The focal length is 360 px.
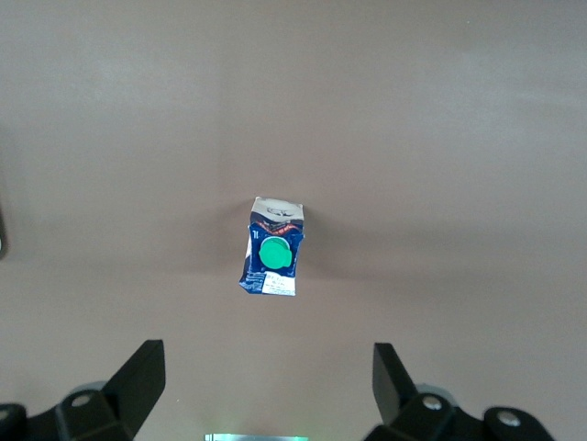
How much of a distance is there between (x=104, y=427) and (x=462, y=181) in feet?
1.888

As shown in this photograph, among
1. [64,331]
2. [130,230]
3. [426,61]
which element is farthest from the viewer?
[64,331]

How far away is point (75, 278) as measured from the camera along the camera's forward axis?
58.5cm

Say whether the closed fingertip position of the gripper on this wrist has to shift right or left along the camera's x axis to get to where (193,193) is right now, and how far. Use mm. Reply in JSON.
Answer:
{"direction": "left", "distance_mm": 150}

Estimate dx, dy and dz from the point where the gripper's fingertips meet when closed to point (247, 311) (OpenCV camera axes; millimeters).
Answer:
(-72, 93, 441)

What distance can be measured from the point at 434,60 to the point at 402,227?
25.5cm

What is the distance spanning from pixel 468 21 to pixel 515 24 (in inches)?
2.76

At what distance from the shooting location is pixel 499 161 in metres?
0.554

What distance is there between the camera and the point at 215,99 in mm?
525

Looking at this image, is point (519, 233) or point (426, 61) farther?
point (519, 233)

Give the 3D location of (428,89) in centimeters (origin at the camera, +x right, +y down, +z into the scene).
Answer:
(19.9, -19.8, 52.7)

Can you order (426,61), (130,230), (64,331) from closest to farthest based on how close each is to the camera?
(426,61)
(130,230)
(64,331)

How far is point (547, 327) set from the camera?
624 mm

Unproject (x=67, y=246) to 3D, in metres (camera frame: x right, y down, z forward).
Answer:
(-0.371, 0.040, 0.572)

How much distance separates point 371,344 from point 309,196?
0.286m

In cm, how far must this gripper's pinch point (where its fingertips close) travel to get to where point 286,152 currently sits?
41.5

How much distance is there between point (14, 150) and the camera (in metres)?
0.535

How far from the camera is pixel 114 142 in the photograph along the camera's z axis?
1.758 ft

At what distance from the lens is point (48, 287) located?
587mm

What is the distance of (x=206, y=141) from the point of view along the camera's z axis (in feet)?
1.766

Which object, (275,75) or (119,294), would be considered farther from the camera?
(119,294)

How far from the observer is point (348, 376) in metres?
0.638

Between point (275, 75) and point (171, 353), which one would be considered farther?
point (171, 353)

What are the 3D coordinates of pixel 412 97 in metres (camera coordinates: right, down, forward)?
(0.175, -0.186, 0.530)

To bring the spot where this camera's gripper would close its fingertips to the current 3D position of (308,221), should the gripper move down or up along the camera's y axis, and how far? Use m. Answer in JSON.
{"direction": "up", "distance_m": 0.060}

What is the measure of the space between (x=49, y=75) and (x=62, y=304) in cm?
36.4

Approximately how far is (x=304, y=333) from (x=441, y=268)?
0.845 feet
